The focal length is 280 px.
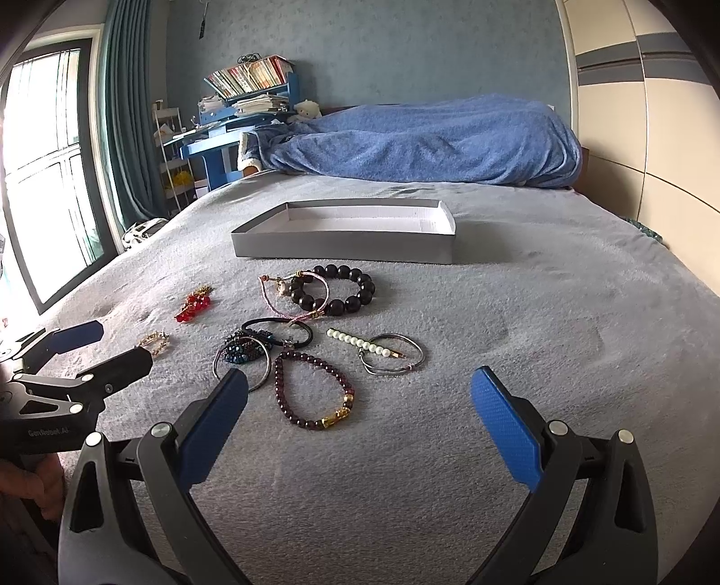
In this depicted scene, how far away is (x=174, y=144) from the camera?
5.234ft

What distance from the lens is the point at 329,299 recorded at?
267mm

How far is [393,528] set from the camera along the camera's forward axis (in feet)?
0.298

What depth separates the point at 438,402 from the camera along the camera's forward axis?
0.514 ft

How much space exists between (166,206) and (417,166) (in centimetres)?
191.0

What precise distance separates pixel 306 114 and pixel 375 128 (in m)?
0.700

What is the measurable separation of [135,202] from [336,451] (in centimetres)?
215.3

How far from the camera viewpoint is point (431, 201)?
1.481 feet

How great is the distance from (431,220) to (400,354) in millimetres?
323

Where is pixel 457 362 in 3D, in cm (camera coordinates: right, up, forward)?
(7.2, -4.8, 18.4)

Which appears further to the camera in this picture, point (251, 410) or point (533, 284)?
point (533, 284)

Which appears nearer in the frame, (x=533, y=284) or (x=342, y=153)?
(x=533, y=284)

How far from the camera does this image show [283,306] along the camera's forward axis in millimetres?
261

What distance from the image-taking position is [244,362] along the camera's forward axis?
19.9 centimetres

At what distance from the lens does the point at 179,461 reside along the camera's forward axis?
5.5 cm

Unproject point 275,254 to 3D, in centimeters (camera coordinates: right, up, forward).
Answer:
(-10.5, 5.4, 34.8)

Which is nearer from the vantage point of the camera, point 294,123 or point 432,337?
point 432,337
